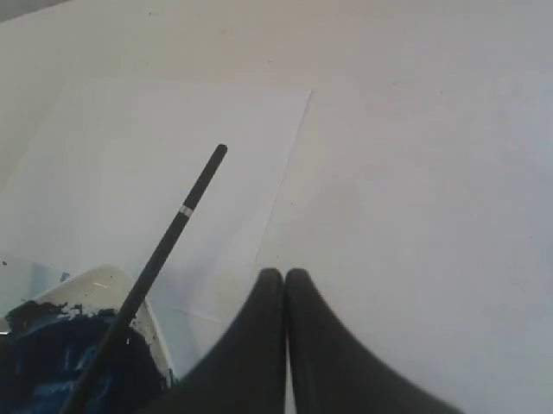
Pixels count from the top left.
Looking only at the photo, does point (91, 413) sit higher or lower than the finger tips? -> Point (91, 413) is lower in the photo.
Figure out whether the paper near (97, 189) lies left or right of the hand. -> Easy: left.
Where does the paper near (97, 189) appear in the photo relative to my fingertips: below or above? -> The paper near (97, 189) appears above the fingertips in the photo.
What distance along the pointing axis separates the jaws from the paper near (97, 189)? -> About 0.281 m along the axis.
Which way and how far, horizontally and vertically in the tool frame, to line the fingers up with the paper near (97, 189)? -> It's 0.167 m left and 0.068 m down.
